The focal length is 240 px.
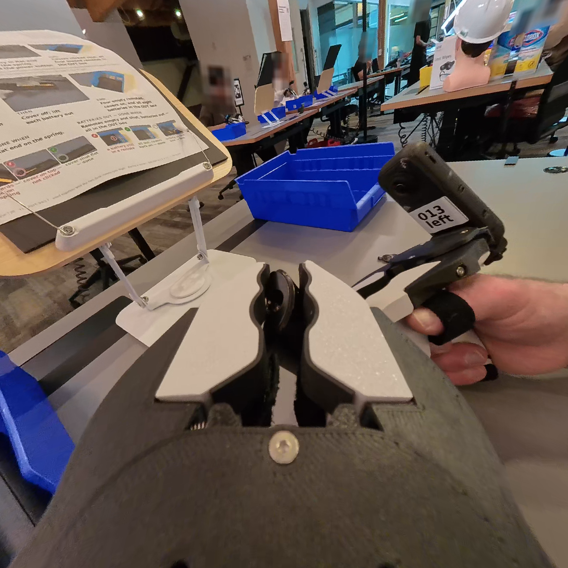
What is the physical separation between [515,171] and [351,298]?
64.9 cm

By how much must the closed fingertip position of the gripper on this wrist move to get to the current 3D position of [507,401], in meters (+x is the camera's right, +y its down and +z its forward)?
(0.188, 0.109, 0.058)

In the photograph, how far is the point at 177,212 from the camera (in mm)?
3273

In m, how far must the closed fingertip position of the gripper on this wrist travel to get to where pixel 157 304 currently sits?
0.344

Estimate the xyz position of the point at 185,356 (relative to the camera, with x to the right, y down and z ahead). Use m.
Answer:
(-0.030, 0.022, 0.073)

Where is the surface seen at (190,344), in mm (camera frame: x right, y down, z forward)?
(-30, 20, 77)

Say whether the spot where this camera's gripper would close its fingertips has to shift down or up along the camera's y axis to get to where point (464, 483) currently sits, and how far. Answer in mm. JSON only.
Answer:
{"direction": "down", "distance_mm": 50}

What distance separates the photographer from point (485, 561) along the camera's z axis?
0.036 meters

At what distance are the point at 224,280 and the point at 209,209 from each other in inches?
117.04

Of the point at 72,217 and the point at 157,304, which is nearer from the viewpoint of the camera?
the point at 72,217

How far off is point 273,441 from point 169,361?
0.040 meters

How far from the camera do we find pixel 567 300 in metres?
0.159

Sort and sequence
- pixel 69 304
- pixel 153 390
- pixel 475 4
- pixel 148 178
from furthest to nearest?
pixel 69 304 > pixel 475 4 > pixel 148 178 > pixel 153 390

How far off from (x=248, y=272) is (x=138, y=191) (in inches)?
10.76

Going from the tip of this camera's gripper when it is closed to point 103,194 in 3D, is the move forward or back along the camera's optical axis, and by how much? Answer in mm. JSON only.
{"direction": "forward", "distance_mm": 138}

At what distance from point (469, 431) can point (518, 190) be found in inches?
22.96

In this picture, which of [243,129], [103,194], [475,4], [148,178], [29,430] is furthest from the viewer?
[243,129]

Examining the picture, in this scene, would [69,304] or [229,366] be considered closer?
[229,366]

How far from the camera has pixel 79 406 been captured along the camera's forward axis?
0.963 ft

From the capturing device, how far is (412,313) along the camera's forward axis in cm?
15.4

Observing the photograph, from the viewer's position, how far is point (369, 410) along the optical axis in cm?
6.1

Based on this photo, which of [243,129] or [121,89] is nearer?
[121,89]

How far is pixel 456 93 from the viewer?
1241 millimetres

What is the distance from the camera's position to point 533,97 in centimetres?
154.8

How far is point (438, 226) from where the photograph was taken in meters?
0.216

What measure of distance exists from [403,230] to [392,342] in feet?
1.341

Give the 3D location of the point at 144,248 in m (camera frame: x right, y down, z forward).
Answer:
(-1.122, -0.283, 1.921)
